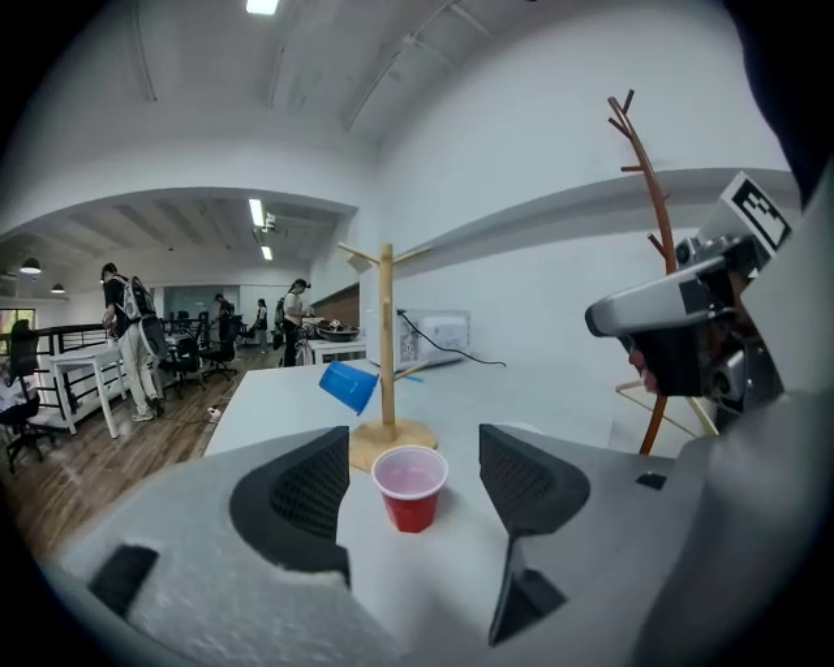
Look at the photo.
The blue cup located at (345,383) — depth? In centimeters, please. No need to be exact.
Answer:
27 centimeters
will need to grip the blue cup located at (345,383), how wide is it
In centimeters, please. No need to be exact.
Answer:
5 centimeters
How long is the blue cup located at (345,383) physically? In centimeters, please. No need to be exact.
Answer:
7 centimeters
